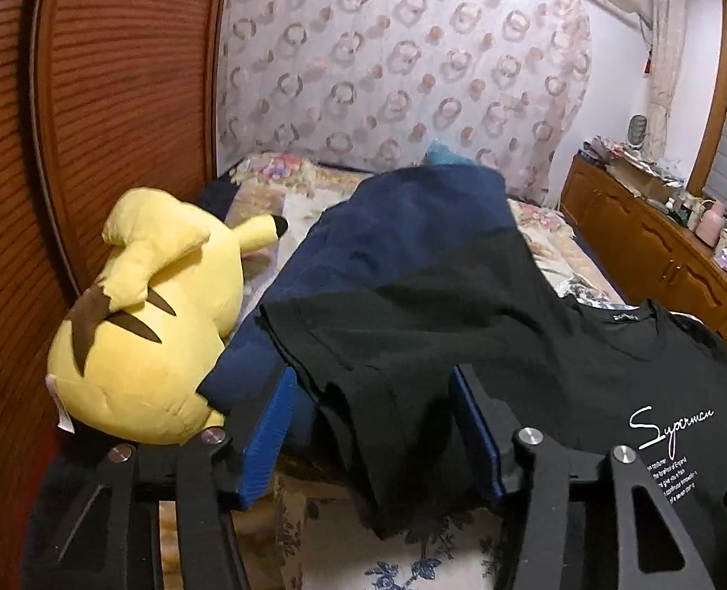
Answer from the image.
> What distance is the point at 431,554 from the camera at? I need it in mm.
approx. 146 mm
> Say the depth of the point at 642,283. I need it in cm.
approx. 119.3 cm
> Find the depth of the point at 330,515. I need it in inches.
approx. 6.3 in
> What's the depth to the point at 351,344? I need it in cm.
approx. 13.8 cm
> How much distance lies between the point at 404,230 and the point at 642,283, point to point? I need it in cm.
approx. 161.4 cm
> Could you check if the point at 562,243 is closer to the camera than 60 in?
yes
